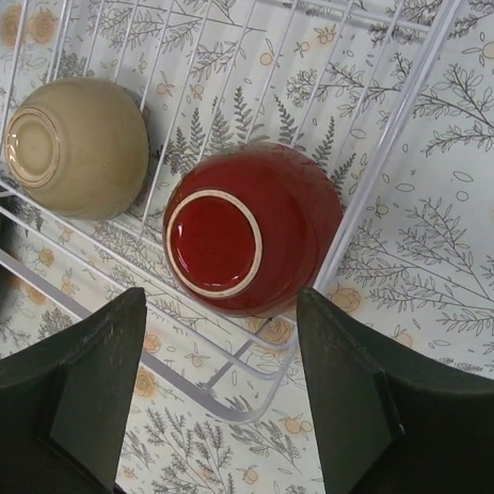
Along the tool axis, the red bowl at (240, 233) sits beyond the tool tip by 6.4 centimetres.
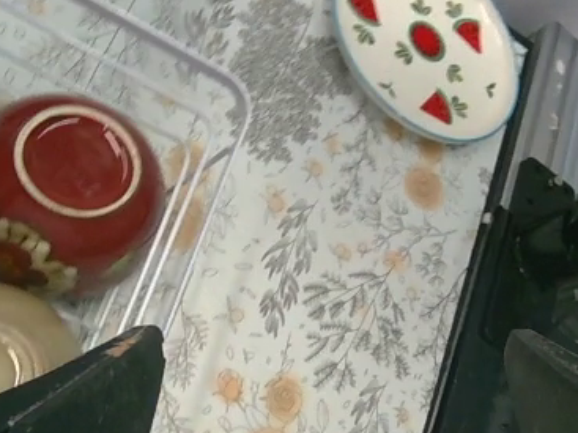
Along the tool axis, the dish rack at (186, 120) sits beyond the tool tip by 27.4 centimetres.
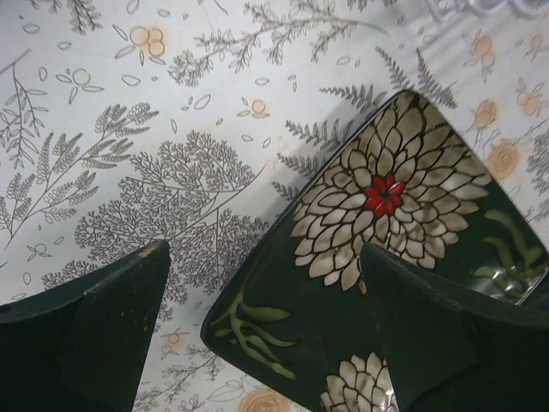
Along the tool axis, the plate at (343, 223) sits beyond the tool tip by 4.9 centimetres.
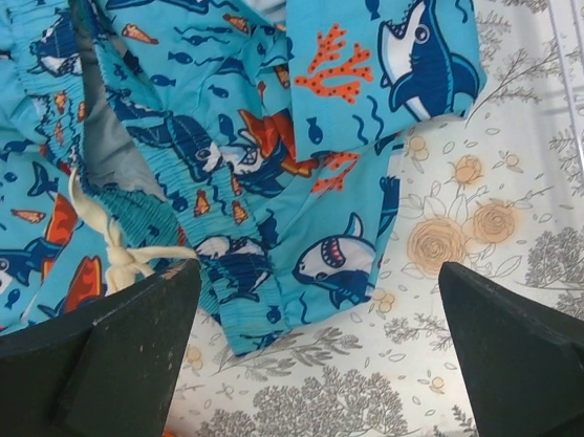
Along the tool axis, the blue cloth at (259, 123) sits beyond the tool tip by 13.2 centimetres.
